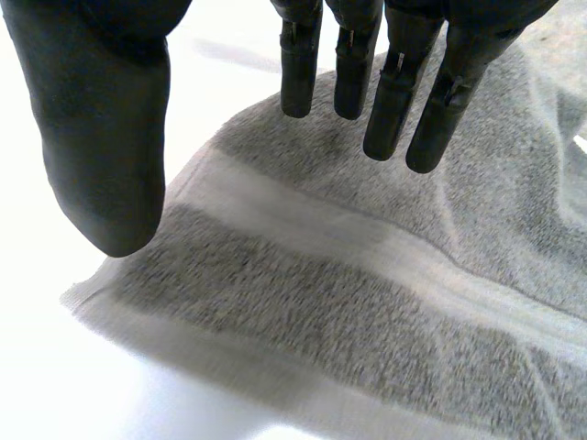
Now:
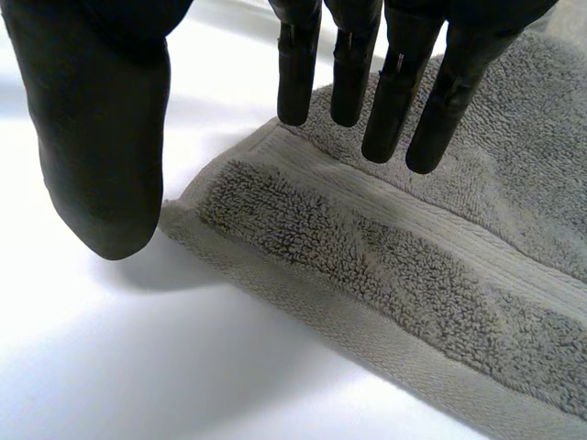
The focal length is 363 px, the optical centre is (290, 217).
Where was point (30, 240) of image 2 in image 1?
out of view
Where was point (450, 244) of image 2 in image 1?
[389, 271]
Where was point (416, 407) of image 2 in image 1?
out of view
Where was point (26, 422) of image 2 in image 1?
out of view
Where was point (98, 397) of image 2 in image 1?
out of view
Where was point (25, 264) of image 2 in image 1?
out of view
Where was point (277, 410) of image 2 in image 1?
out of view
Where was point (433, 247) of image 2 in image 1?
[372, 278]
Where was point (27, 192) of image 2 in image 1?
out of view
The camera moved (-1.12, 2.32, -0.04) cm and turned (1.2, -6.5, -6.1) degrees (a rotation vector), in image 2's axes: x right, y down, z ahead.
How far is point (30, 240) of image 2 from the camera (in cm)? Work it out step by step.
Match in image 1: out of view, so can't triangulate
Depth by eye ≈ 13.1 cm
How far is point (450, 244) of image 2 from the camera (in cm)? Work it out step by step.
Match in image 1: (389, 271)
Lens distortion: small
Without the rotation = (389, 271) rotated by (-1.2, 6.5, 6.1) degrees = (428, 294)
Parallax in y = 294 − 244 = 50 px
Pixels from centre = 294 − 217 = 77 px
Depth = (focal length × move down − pixels from centre × move ahead) ÷ parallax = (363 × 2.32 − 77 × (-0.04)) ÷ 50 = (842.16 − (-3.08)) ÷ 50 = 845.24 ÷ 50 = 16.9 cm
